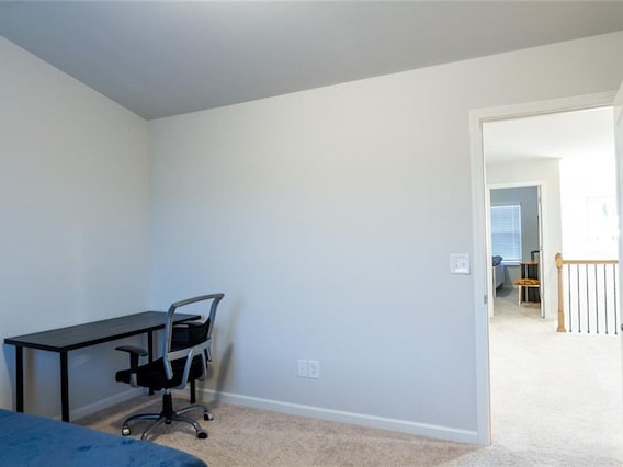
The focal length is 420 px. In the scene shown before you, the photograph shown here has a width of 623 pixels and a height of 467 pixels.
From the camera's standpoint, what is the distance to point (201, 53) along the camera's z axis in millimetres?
2664

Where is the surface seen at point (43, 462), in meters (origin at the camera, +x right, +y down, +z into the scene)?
(-0.88, 0.75, 1.41)

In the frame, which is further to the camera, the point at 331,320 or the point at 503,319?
the point at 503,319

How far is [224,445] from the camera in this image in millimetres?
2557

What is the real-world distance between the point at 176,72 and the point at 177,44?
0.35 metres

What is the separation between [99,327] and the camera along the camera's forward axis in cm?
300

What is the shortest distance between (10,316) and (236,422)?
1.58m

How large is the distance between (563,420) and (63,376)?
3139 mm

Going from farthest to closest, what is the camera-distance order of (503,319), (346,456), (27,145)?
(503,319) → (27,145) → (346,456)

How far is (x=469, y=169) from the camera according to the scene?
97.5 inches

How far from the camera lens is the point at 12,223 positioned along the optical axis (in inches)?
107

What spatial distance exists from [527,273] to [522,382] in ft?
17.7

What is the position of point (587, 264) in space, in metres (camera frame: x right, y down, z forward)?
(3.62, 0.41, 5.37)

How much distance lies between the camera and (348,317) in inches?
112

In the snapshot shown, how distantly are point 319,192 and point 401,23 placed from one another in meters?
1.19

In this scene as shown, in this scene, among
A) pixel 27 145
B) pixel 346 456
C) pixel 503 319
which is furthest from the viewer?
pixel 503 319

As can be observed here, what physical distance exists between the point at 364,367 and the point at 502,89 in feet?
6.34

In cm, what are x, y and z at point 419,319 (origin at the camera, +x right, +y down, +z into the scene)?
(68, 54, 262)

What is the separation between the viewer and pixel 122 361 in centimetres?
345

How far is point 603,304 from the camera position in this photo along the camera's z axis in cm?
523

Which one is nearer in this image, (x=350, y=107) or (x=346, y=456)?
(x=346, y=456)

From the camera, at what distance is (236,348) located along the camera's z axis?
3.26 m

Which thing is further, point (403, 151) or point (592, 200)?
point (592, 200)
